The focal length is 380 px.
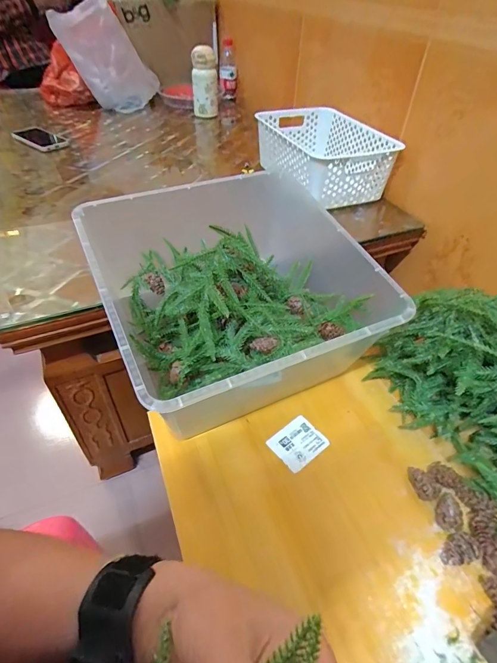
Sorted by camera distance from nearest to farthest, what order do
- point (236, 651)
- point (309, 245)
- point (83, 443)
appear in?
point (236, 651) < point (309, 245) < point (83, 443)

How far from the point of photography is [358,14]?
3.732 ft

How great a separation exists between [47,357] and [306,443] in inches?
17.54

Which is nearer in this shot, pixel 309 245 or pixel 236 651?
pixel 236 651

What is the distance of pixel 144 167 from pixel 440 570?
1041mm

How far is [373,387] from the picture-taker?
496mm

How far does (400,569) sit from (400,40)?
1.457 metres

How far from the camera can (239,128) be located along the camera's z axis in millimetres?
1382

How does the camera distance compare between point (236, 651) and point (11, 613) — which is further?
point (11, 613)

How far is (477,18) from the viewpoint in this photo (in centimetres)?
58.3

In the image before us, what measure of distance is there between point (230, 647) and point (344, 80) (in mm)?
1597

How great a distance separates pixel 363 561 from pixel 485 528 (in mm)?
119

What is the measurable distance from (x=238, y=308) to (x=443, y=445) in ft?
0.940

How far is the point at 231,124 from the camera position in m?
1.492

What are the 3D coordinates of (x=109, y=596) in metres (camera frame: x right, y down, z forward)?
(-0.080, 0.153, 0.216)

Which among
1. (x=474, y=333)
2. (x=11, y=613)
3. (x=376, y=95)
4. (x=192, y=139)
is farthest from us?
(x=376, y=95)

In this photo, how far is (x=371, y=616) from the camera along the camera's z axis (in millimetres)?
320

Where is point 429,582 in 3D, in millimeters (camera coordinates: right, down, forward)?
(163, 225, 337)

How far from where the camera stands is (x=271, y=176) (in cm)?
54.1

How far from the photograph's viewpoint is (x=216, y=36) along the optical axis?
1523mm

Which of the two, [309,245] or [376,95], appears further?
[376,95]

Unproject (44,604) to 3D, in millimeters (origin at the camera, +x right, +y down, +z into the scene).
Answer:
(-128, 171, 235)

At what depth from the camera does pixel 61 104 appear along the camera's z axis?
135.1 cm
